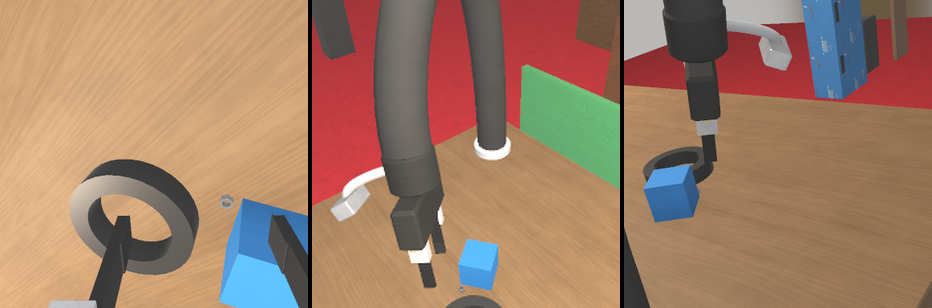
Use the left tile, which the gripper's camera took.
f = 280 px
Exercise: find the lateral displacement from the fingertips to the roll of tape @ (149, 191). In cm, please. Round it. 3 cm to the left
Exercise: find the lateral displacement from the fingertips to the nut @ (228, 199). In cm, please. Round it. 3 cm to the right
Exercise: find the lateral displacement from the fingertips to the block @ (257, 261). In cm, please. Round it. 4 cm to the right
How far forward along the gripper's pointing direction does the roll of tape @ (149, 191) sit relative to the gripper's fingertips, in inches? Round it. about 2 in
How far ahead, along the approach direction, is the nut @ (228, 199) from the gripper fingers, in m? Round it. about 0.06 m
